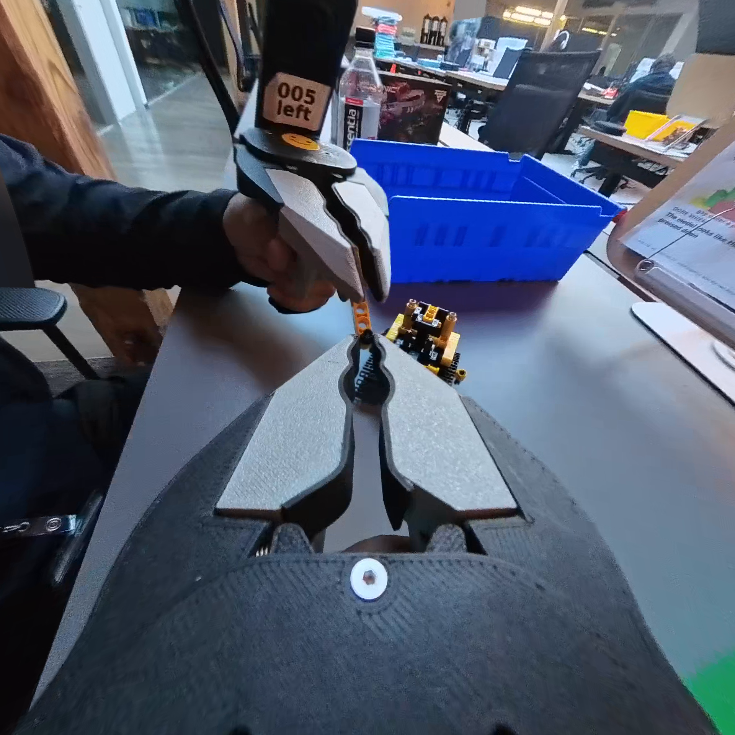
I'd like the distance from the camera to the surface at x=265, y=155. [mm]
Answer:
181 mm
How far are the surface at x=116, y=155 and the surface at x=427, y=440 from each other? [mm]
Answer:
3847 mm
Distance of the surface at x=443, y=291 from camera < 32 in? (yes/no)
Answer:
Yes
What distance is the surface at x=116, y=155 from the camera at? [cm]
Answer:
265.8 cm
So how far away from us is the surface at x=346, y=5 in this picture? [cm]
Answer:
16.2 cm
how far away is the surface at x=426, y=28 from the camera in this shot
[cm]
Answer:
480.8 cm
